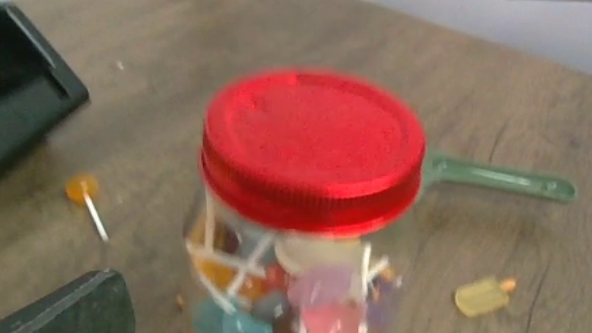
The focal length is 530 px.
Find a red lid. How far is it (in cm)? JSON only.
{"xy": [311, 150], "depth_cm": 13.8}
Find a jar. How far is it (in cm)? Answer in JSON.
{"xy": [300, 228], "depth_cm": 12.9}
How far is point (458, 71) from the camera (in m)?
0.509
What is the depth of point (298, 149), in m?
0.138
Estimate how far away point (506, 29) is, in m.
0.631
